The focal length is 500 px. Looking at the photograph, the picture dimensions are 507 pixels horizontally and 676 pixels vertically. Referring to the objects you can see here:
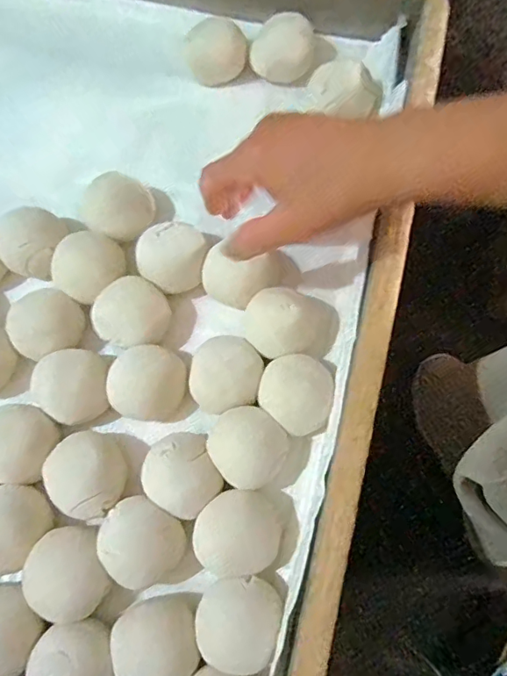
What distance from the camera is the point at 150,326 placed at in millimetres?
366

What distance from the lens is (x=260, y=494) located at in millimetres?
344

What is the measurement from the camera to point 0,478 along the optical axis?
0.34 meters

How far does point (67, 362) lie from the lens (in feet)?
1.19

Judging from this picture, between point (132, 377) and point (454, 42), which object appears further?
point (454, 42)

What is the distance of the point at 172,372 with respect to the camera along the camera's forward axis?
0.37 metres

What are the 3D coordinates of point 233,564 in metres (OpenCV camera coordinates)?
(-0.013, 0.145, 0.321)

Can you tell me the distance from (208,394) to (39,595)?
0.17 m

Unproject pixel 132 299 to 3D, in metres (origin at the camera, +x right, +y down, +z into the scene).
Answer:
(-0.089, -0.028, 0.366)

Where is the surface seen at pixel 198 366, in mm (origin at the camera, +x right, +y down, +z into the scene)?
(-40, 21, 365)

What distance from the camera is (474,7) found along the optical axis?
45.6cm

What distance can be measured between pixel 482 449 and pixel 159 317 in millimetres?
252

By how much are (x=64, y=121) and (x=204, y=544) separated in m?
0.37

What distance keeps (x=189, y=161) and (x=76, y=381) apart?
213mm

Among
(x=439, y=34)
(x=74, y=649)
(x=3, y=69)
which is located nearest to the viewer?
(x=74, y=649)

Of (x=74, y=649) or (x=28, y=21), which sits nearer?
(x=74, y=649)

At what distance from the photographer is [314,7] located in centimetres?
43.2

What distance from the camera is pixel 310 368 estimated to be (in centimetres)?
34.9

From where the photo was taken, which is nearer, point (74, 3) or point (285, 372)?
point (285, 372)

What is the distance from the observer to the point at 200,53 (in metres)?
0.43

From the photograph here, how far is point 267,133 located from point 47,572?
0.31m

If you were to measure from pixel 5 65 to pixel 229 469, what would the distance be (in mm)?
421

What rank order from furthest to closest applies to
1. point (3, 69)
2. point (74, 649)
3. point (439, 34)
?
point (3, 69)
point (439, 34)
point (74, 649)
